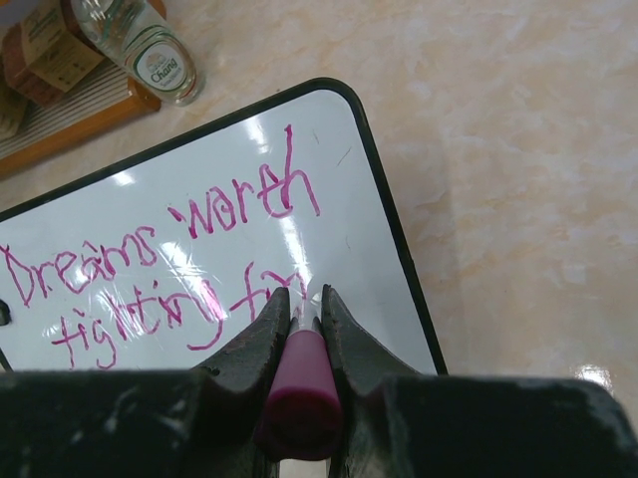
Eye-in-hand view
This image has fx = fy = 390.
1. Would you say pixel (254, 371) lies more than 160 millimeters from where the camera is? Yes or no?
no
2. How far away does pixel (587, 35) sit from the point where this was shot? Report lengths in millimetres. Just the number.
287
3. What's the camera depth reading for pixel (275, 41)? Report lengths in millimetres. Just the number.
422
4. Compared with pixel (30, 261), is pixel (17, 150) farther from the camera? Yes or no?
yes
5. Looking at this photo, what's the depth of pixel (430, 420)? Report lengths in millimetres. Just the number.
37
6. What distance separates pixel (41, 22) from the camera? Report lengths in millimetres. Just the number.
494
